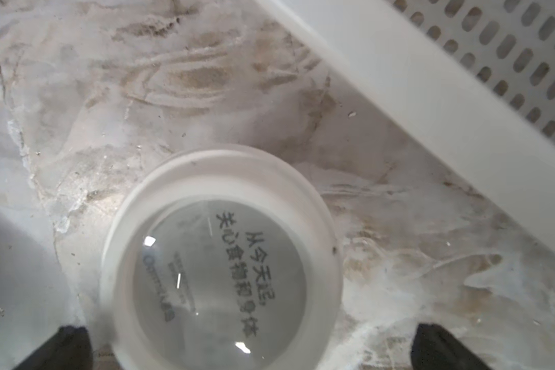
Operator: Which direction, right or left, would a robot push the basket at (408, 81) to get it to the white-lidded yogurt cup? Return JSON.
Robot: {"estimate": "left"}
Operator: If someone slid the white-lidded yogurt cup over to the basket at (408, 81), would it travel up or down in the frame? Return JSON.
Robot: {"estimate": "up"}
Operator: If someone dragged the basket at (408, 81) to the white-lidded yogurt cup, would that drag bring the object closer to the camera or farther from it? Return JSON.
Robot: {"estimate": "farther"}
